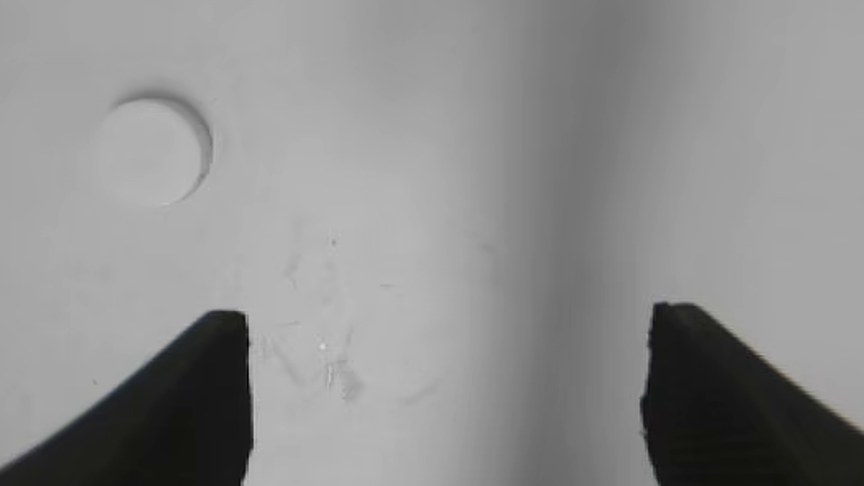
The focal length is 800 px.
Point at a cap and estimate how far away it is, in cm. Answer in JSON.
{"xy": [153, 151], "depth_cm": 29.7}
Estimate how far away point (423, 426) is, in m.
0.319
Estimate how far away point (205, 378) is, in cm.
9.9
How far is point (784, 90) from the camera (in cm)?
29.7
